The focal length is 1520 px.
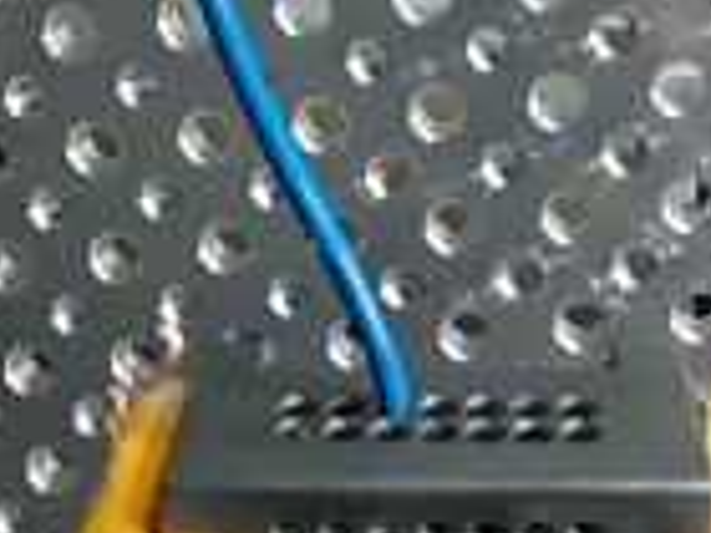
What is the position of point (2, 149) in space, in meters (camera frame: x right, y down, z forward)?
(-0.062, -0.021, 0.271)

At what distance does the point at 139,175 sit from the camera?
26.4 cm

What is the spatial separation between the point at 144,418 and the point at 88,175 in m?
0.141

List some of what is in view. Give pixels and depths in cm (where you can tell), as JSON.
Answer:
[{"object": "dark grey connector", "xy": [439, 469], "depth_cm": 11.5}, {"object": "blue cable", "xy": [231, 22]}]

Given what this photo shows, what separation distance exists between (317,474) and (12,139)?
164 mm

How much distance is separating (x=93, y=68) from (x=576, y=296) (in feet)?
0.297

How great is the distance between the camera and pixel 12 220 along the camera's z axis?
0.888ft

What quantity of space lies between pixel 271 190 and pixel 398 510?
0.509 feet

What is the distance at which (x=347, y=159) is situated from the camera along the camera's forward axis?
0.258 meters

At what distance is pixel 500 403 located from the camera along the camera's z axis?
0.123 meters

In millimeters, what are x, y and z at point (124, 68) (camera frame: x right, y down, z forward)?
(-39, -33, 259)

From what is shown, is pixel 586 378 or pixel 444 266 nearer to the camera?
pixel 586 378

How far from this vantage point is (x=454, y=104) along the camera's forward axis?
254 millimetres

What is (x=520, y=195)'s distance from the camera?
0.839ft

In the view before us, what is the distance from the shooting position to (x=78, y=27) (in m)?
0.260

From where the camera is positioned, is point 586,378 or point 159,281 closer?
point 586,378

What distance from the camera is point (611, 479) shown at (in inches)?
4.43

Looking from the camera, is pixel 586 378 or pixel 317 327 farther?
pixel 317 327
